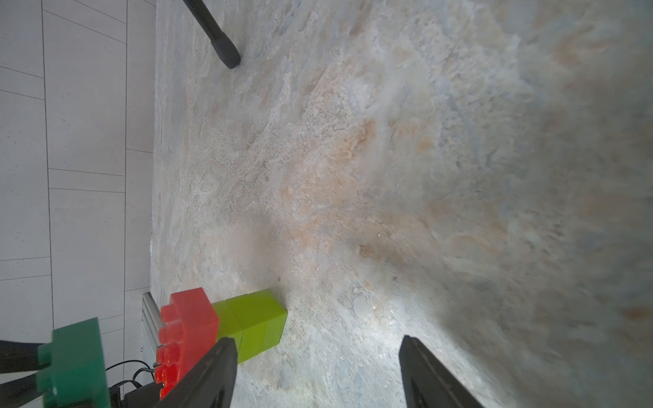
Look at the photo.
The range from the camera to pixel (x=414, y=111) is 0.113 metres.
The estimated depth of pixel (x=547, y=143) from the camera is 0.080 metres.
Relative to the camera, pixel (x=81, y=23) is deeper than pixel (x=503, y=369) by 0.383 metres.
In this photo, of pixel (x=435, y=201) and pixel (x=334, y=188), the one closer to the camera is pixel (x=435, y=201).
